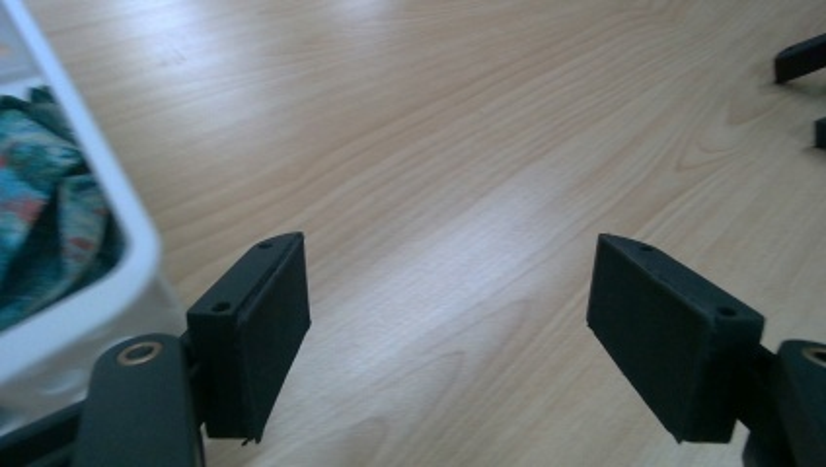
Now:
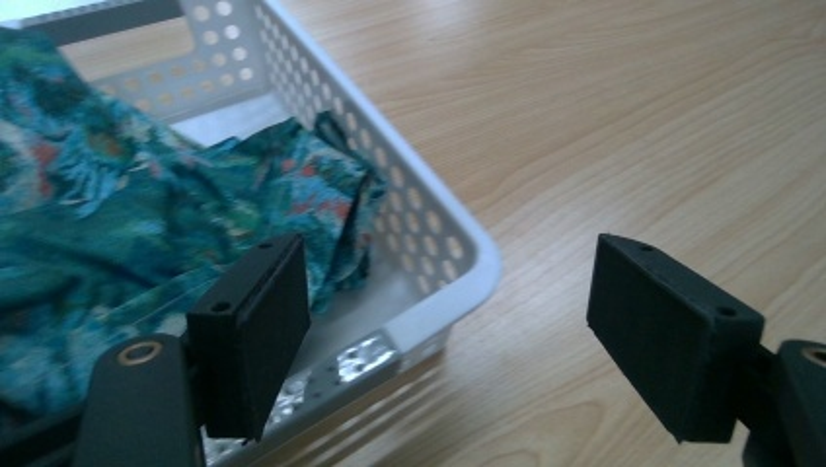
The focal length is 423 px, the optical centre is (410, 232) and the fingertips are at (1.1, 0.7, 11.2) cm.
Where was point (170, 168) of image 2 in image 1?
out of view
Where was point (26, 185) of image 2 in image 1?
out of view
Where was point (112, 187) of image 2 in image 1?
out of view
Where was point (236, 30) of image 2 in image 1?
out of view
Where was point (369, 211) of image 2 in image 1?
[76, 208]
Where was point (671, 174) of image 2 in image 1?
[504, 146]
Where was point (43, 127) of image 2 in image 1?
out of view
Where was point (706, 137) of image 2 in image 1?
[544, 106]
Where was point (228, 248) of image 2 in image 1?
out of view
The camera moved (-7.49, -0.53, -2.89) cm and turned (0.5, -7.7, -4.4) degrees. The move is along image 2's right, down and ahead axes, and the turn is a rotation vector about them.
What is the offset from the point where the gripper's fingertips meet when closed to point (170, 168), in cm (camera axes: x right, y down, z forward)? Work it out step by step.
In image 1: out of view, so can't triangulate
Depth by eye ≈ 17.6 cm
Right of the camera = (x - centre x) * depth / focal length = (170 - 410) * 17.6 / 423 = -10.0 cm
Down from the camera = (y - centre y) * depth / focal length = (168 - 232) * 17.6 / 423 = -2.7 cm
Offset = (right, down, depth) - fingertips = (-10.0, -2.7, 17.6) - (1.1, 0.7, 11.2) = (-11.1, -3.4, 6.4) cm
Between the fingers? no
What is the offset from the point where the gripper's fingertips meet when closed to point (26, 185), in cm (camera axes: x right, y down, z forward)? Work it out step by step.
In image 1: out of view, so can't triangulate
Depth by eye ≈ 15.3 cm
Right of the camera ≈ -14.1 cm
Down from the camera ≈ -1.7 cm
Offset = (right, down, depth) - fingertips = (-14.1, -1.7, 15.3) - (1.1, 0.7, 11.2) = (-15.2, -2.4, 4.1) cm
Between the fingers? no
